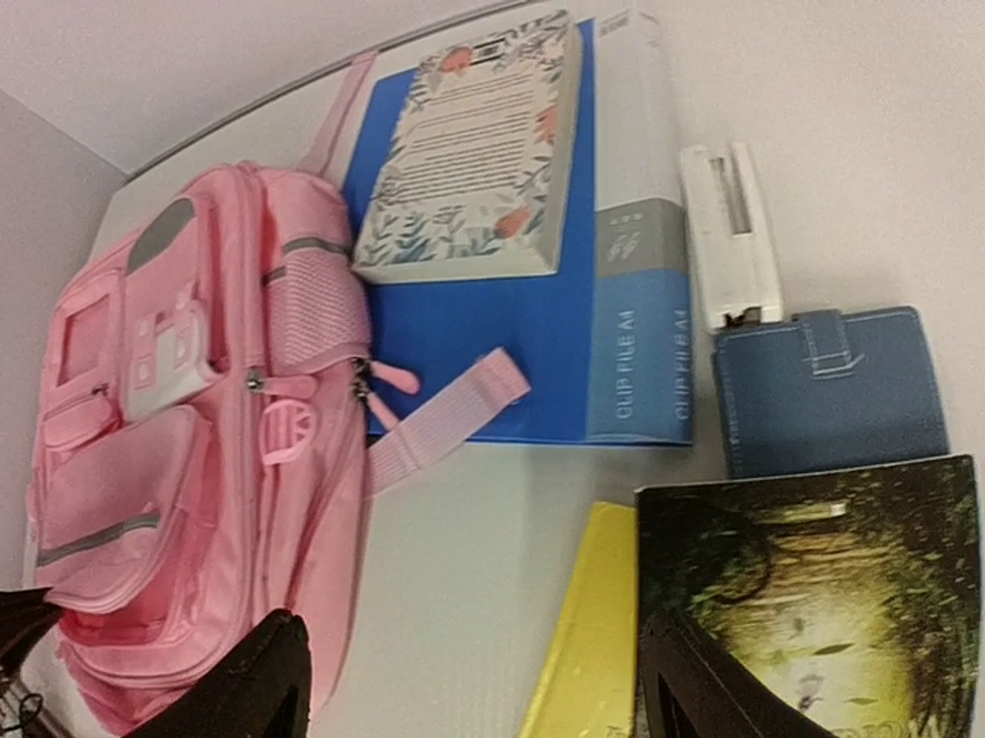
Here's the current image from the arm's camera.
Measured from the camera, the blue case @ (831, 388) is 19 cm away.
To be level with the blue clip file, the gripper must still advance 18 cm.
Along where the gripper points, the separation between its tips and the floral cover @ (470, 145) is 28 cm.
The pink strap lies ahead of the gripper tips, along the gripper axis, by 18 cm.
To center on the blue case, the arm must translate right.
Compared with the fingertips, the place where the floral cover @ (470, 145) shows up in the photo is higher.
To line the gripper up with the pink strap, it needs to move 2 cm to the left.
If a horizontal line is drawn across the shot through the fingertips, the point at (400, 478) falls above it.
